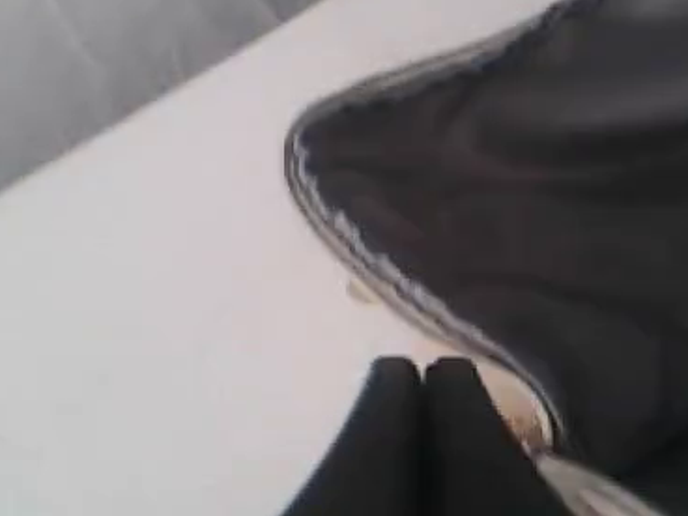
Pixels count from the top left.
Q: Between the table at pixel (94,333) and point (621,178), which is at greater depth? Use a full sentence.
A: From the camera's viewpoint, the farther of the table at pixel (94,333) and point (621,178) is the table at pixel (94,333).
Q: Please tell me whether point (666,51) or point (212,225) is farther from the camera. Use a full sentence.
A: Seen from the camera, of point (666,51) and point (212,225) the further one is point (212,225).
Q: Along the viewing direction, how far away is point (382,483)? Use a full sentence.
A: Point (382,483) appears at a camera distance of 0.087 m.
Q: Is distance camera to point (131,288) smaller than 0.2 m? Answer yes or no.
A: no
